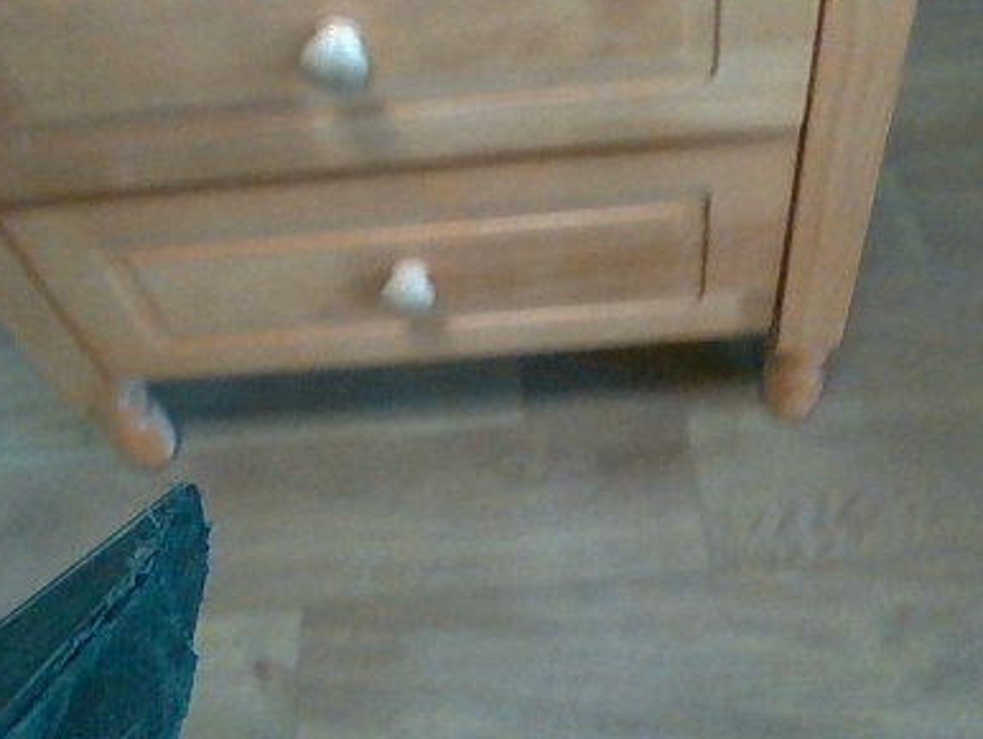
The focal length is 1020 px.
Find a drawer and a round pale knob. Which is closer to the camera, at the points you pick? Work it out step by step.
Drawer: at (594, 251), depth ≈ 50.9 cm
Round pale knob: at (332, 54), depth ≈ 39.0 cm
Compare the depths: 39.0 < 50.9
Closer: round pale knob
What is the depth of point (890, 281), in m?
0.720
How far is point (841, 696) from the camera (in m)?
0.543
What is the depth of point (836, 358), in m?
0.684
